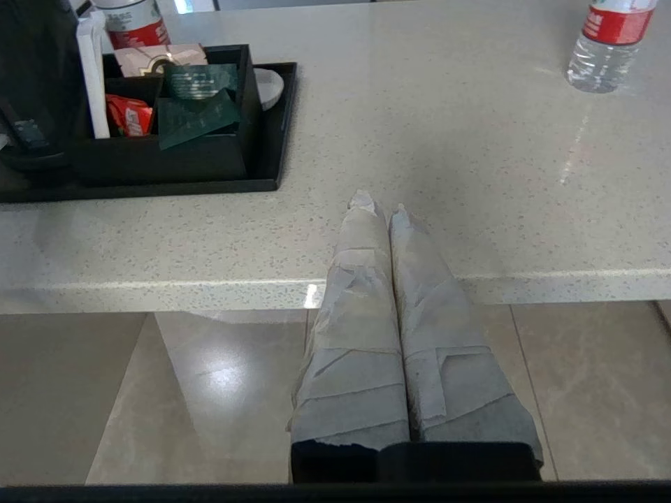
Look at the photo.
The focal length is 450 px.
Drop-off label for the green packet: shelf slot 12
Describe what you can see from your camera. My two pale, wrapped fingers reach over the edge of a speckled, light-coloured countertop. A black tray with a divided box of packets sits at the upper left, and a clear bottle with a red and white label is at the upper right. Shiny beige floor tiles are visible below the counter.
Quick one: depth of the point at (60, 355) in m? 0.998 m
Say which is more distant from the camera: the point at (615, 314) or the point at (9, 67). The point at (615, 314)
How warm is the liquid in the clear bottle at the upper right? I can't tell from the photo.
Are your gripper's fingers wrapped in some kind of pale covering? Yes, they are.
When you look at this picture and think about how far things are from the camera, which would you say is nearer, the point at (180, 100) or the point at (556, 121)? The point at (180, 100)
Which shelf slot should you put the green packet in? The green packet should go in shelf slot 12.
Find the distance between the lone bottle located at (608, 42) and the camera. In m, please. 0.433 m
